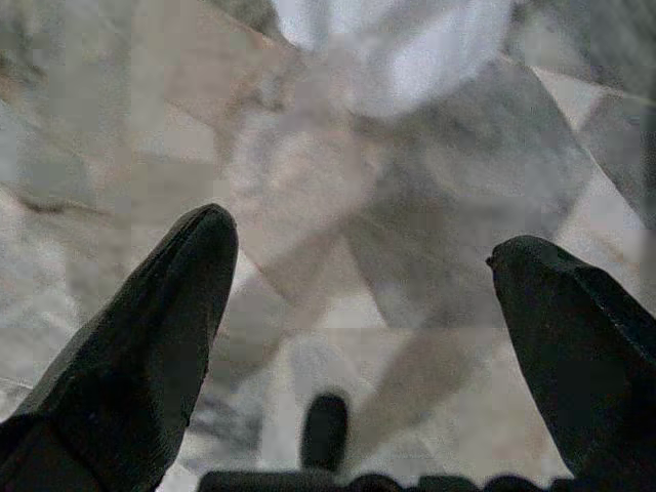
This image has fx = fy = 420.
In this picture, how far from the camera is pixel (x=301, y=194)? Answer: Estimated at 0.736 metres.
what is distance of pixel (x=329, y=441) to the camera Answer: I'd estimate 0.653 metres.
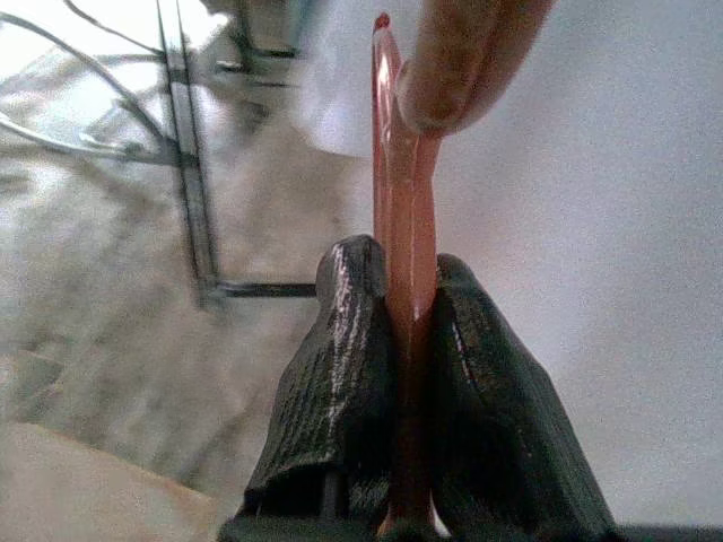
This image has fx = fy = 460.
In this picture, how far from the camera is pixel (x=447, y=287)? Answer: Estimated at 0.073 metres.
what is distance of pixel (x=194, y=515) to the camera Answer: I'd estimate 0.658 metres.
